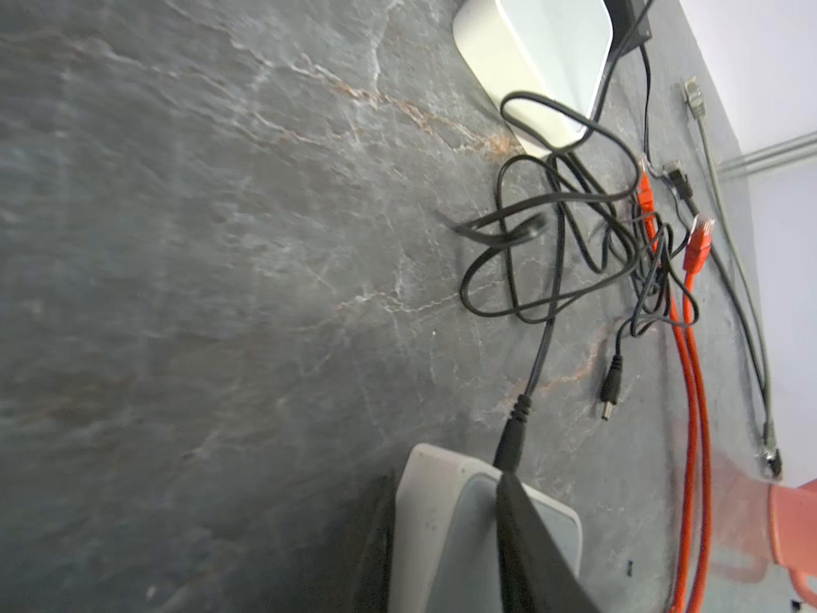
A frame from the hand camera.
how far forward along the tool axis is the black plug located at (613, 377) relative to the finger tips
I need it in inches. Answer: 3.6in
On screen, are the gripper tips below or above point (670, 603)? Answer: above
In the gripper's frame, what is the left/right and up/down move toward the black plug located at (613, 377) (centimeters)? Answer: right by 9.9cm and down by 3.3cm
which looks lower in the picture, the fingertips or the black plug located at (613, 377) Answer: the fingertips
